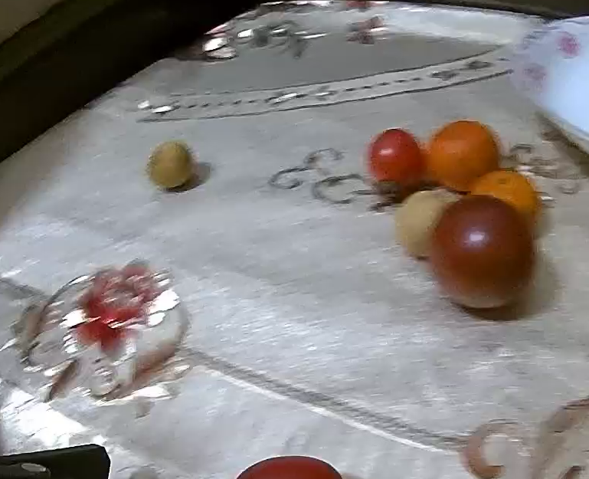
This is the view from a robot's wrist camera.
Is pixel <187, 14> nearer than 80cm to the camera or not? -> Yep
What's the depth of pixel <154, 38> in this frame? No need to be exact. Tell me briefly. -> Close to 44cm.
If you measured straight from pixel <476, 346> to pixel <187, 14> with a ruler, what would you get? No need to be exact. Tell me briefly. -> roughly 40cm
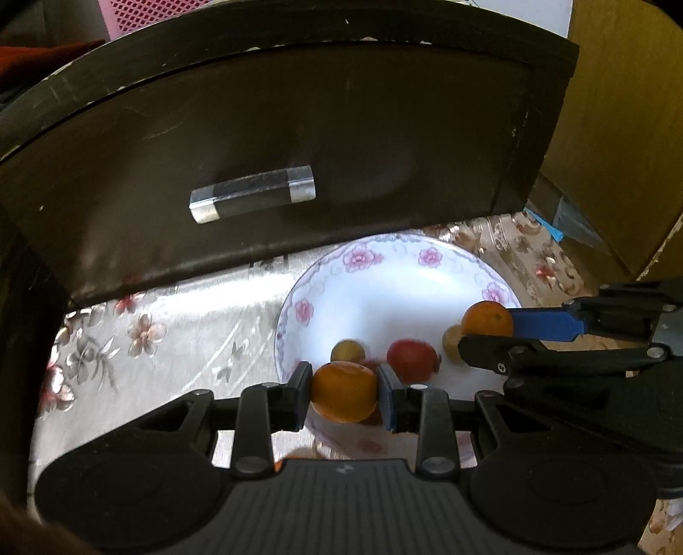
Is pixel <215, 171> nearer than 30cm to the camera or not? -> Yep
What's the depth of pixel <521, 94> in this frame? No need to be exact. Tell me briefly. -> Close to 19cm.
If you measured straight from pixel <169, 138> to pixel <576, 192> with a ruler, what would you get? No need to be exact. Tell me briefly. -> roughly 84cm
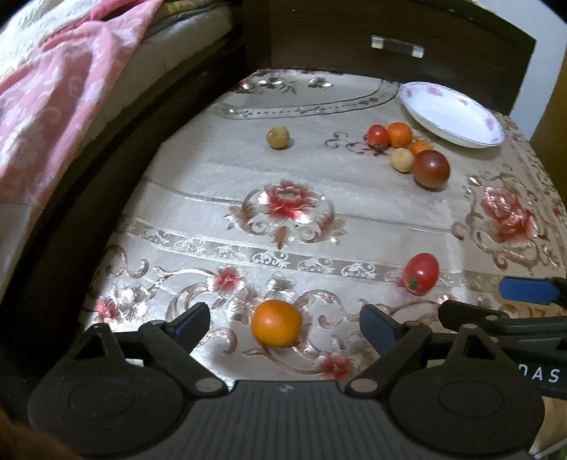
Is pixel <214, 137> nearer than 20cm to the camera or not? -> Nope
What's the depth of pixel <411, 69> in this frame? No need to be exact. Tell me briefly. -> Close to 36cm.
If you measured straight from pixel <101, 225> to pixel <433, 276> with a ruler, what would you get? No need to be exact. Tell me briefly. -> roughly 28cm
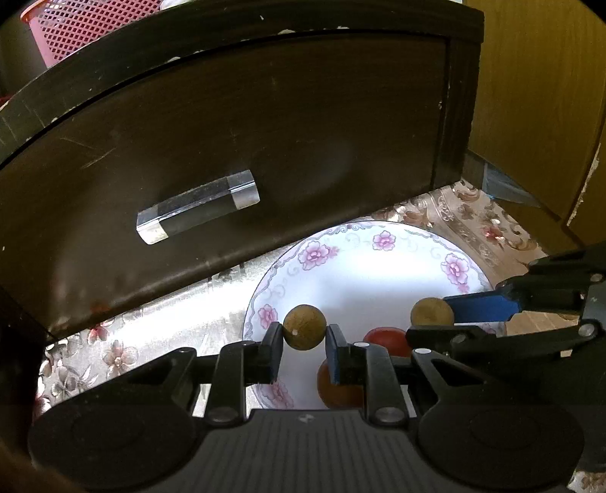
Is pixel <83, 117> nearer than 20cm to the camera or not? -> Yep
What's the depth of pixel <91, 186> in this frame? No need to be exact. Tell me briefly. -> Close to 15cm.
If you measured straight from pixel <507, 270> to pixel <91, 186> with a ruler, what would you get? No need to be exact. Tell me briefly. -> roughly 35cm
